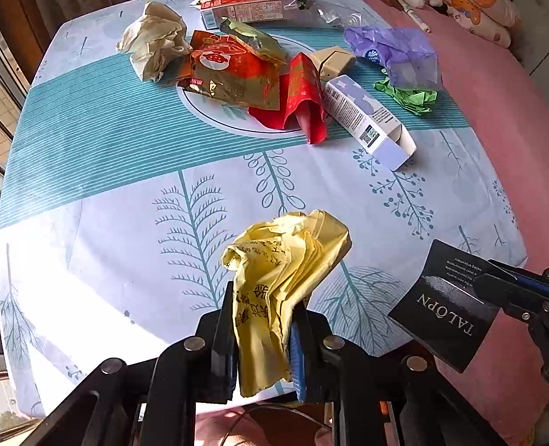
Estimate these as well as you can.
Q1. Please identify which of pixel column 258, row 21 and pixel column 152, row 193 is nearest the camera. Tell me briefly.
A1. Pixel column 152, row 193, it seems.

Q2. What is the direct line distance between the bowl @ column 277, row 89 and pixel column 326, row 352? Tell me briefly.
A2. I don't see any bowl in this image.

Q3. Locate the crumpled yellow wrapper with one point.
A3. column 284, row 272

Q4. Is there a red packet in this image?
A4. yes

Q5. Do you see a purple bag anywhere?
A5. yes

Q6. Give the pixel coordinates of the thin black card.
A6. column 444, row 311

